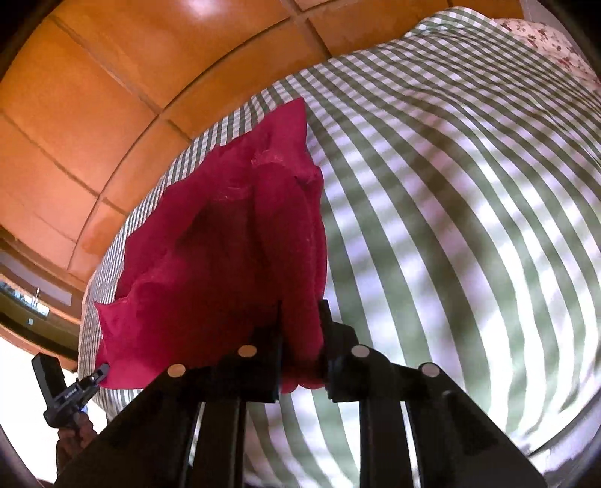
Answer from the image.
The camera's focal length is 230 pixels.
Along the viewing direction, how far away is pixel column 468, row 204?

110 mm

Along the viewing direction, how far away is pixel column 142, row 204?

538 mm

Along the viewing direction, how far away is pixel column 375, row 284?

135 mm

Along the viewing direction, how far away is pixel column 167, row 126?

446 mm

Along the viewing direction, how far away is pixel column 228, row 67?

365 mm

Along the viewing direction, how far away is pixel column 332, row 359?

74 mm

